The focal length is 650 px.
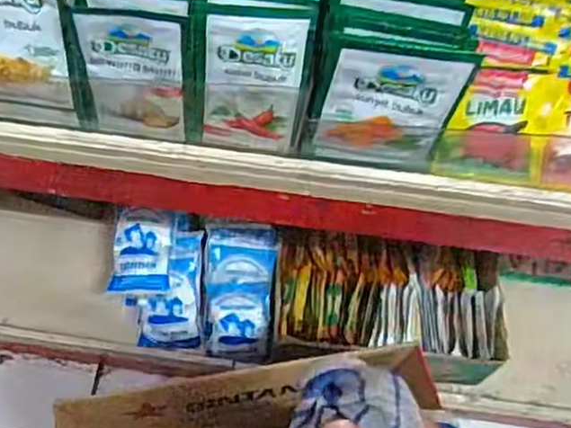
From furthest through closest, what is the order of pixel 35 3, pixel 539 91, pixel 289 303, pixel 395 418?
pixel 289 303 → pixel 539 91 → pixel 35 3 → pixel 395 418

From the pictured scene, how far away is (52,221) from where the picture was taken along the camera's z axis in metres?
0.84

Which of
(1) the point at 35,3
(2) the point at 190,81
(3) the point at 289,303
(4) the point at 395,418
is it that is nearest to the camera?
(4) the point at 395,418

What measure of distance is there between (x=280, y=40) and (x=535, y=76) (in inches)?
6.71

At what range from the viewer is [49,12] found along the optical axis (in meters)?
0.33

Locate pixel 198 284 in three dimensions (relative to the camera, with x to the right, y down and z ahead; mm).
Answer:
(-102, 83, 751)

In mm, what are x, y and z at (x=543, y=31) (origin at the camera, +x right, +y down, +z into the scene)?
(160, -114, 413)

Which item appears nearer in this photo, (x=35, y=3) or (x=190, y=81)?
(x=35, y=3)

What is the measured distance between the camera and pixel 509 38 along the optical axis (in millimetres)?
414

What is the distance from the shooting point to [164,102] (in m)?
0.37

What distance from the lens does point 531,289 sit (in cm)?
85.3

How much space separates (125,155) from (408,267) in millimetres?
446

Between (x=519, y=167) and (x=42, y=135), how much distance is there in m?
0.30

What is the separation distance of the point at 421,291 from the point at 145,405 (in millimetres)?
344

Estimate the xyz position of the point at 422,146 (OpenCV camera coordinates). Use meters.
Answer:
(0.082, -0.041, 0.394)

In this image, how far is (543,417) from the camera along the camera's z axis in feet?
2.60

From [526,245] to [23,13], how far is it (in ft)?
2.34

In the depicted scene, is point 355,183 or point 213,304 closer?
point 355,183

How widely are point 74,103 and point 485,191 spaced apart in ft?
0.85

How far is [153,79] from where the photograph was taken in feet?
1.17

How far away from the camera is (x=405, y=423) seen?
28.1 cm

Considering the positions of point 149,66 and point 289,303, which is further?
point 289,303

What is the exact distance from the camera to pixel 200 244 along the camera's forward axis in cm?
75.6
